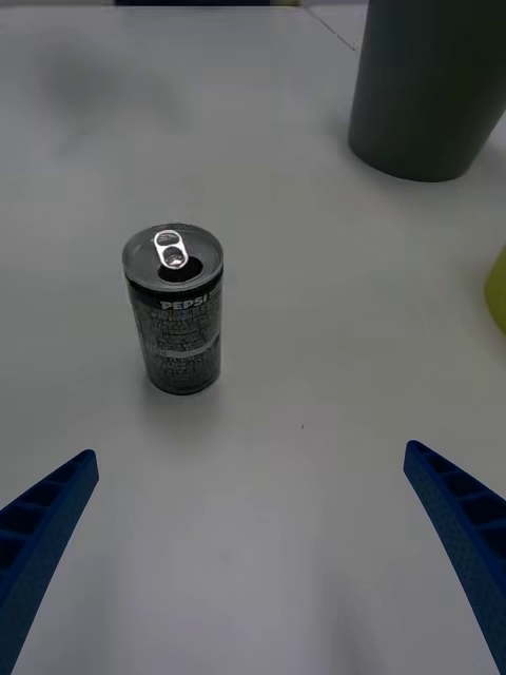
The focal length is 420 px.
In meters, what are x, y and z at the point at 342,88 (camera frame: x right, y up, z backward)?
(0.143, 0.385, -0.625)

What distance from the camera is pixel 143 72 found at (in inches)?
23.35

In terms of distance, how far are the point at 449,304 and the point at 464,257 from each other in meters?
0.073

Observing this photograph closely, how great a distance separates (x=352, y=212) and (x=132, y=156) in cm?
24.6

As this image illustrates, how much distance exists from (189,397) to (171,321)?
7.6cm

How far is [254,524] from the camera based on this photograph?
0.230m

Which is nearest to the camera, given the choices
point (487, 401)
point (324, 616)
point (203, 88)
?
point (324, 616)

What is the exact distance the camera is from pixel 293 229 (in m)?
0.400

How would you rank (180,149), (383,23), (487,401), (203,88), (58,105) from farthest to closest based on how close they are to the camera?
(203,88), (58,105), (180,149), (383,23), (487,401)

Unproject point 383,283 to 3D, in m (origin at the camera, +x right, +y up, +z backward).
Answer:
(0.119, 0.051, -0.365)

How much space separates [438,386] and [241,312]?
156mm

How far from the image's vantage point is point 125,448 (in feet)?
0.820

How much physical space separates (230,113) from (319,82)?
0.190 m

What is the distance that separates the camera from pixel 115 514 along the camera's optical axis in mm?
227

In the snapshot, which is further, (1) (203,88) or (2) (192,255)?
(1) (203,88)

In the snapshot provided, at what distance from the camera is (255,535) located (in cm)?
22.7

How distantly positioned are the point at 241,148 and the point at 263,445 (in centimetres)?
37.0

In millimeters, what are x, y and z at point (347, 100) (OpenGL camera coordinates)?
(143, 348, -596)

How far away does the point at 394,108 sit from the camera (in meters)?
0.429

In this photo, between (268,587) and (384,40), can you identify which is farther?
(384,40)

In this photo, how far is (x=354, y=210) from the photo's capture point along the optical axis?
1.411ft

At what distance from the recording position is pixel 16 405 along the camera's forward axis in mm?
261

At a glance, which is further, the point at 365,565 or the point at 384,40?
the point at 384,40
